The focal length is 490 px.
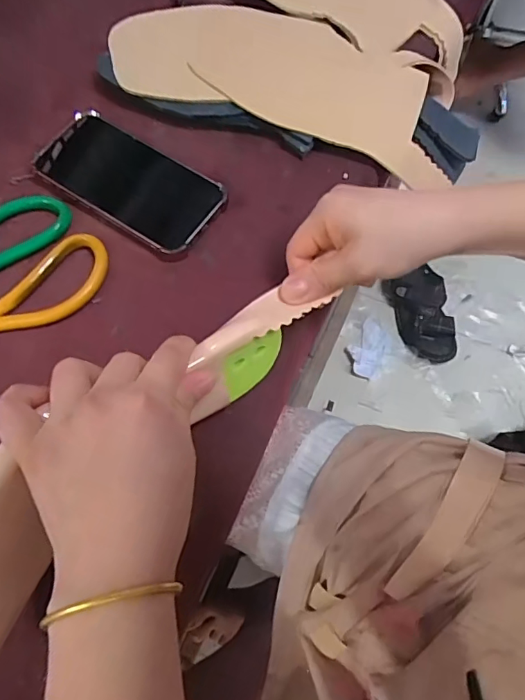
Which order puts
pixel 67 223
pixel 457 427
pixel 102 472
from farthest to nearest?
pixel 457 427 > pixel 67 223 > pixel 102 472

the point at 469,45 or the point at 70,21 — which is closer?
the point at 70,21

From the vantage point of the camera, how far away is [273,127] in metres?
0.409

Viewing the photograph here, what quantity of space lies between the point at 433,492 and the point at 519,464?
81mm

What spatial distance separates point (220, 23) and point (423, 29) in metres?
0.190

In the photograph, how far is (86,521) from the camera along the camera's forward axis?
0.696 feet

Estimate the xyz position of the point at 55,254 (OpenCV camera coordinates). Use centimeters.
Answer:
(-15.4, -7.1, 36.7)

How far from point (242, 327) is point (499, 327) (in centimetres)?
95.1

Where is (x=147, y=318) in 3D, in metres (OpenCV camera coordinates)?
(-0.084, -0.023, 0.362)

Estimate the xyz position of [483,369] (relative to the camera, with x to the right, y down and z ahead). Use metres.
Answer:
(0.478, 0.043, 1.072)

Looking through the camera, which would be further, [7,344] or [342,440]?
[342,440]

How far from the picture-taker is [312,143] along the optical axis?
0.406m

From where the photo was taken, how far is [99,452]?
22.6cm

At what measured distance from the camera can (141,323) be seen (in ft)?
1.183

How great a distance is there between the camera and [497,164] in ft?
4.061

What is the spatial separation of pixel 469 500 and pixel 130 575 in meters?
0.261

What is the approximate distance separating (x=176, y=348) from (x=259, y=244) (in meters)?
0.141

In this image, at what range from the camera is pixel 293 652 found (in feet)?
1.381

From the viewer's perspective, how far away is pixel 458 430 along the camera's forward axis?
3.362ft

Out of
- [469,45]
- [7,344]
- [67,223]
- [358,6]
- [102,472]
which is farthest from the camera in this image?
[469,45]

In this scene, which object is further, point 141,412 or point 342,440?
point 342,440

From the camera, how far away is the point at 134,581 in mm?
202

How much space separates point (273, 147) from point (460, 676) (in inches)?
15.47
